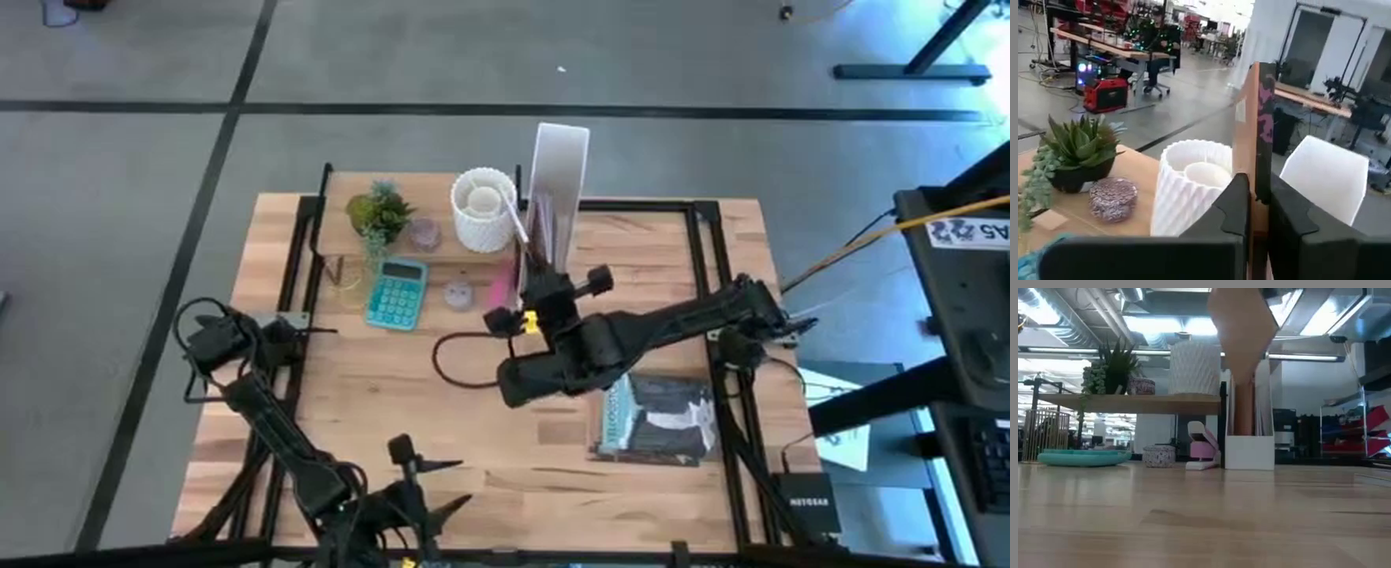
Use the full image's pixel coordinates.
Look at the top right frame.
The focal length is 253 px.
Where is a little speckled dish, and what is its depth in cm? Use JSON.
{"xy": [1112, 198], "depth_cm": 32.7}
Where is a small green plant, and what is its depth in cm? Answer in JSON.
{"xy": [1076, 151], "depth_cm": 33.1}
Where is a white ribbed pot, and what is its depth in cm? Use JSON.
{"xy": [1192, 187], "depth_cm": 25.8}
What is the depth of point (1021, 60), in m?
3.914
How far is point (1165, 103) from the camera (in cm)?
381.1
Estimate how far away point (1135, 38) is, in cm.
334.4
